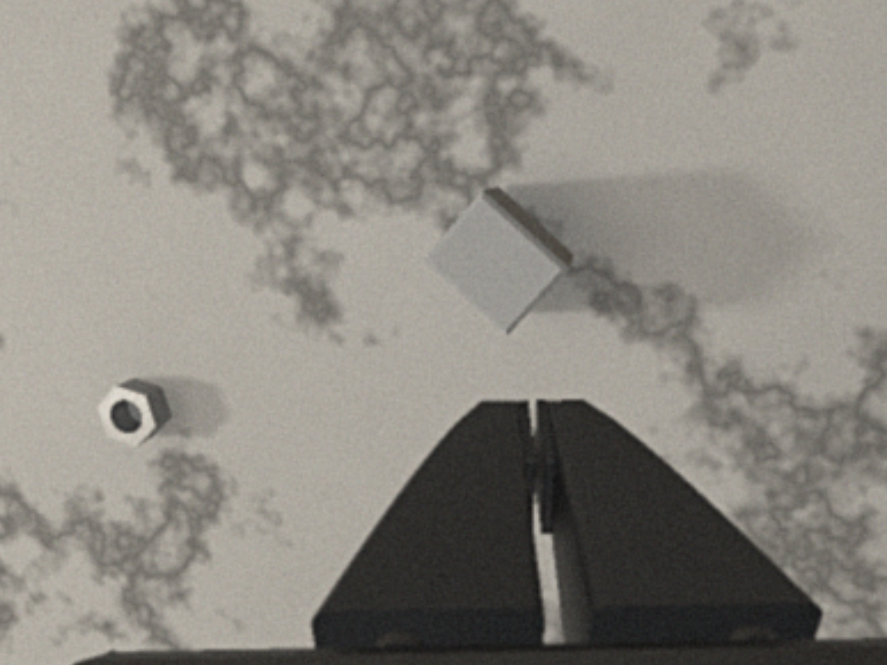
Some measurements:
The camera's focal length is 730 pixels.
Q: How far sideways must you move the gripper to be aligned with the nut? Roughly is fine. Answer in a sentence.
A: My estimate is 132 millimetres to the left.
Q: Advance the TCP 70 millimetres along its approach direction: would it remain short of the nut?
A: yes
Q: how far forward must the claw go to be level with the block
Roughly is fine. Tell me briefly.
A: 82 millimetres forward.
